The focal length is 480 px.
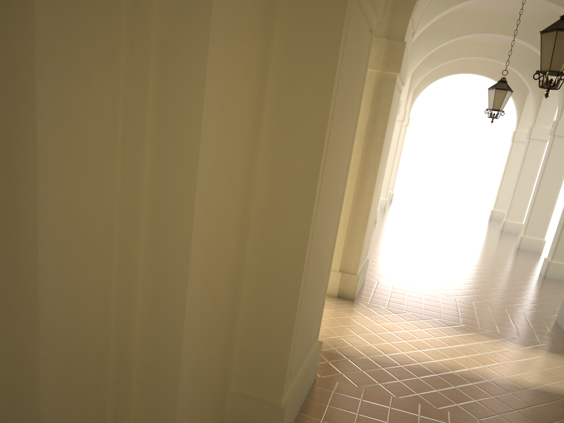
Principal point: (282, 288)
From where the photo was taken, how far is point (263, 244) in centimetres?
364

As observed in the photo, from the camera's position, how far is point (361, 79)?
4.17 metres

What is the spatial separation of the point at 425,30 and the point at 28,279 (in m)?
15.9

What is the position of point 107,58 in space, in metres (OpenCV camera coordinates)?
(-0.80, -1.05, 2.20)

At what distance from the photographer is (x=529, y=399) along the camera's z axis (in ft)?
18.5

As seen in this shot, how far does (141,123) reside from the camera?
2.50 meters

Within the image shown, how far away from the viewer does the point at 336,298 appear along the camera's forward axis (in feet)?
26.7

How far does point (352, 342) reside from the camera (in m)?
6.46

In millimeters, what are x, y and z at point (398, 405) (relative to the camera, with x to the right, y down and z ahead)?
(1219, 1227, 5048)

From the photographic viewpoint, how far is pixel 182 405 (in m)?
3.10

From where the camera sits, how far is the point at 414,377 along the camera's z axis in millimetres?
5726

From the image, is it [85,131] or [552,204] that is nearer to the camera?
[85,131]

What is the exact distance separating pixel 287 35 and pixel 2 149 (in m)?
2.03

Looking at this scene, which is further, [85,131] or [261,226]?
[261,226]

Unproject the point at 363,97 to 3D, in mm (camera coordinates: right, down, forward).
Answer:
(1232, -2880, 7263)

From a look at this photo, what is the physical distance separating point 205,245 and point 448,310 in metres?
6.48

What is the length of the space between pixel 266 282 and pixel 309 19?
1.83 metres

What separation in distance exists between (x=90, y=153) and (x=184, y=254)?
74 cm

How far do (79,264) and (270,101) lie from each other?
1.80m

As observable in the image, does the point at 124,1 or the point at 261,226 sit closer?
the point at 124,1

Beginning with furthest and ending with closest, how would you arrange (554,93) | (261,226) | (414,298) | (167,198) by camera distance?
(554,93) > (414,298) > (261,226) > (167,198)

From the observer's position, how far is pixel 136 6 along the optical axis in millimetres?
2255

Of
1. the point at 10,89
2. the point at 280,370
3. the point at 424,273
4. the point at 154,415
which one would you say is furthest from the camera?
the point at 424,273
